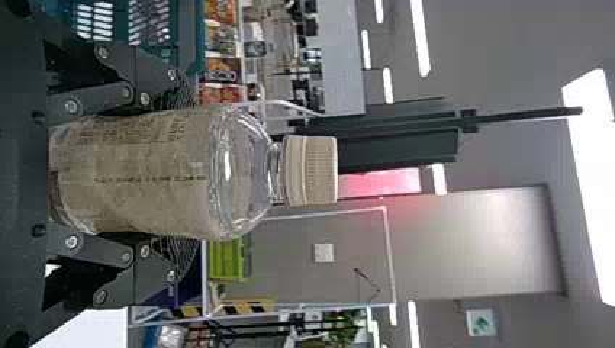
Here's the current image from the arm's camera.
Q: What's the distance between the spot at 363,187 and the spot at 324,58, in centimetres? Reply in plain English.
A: In the real scene, the spot at 363,187 and the spot at 324,58 are separated by 98.9cm, point to point.
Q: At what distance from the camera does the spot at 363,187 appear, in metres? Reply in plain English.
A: The estimated depth of the spot at 363,187 from the camera is 2.244m.
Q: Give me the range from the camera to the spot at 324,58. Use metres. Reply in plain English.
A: The distance from the camera to the spot at 324,58 is 1.600m.
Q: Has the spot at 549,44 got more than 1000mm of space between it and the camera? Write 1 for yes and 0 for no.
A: 1
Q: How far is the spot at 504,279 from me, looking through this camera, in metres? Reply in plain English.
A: The spot at 504,279 has a depth from the camera of 2.041m.
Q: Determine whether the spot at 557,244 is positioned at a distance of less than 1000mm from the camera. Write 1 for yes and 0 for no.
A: 0
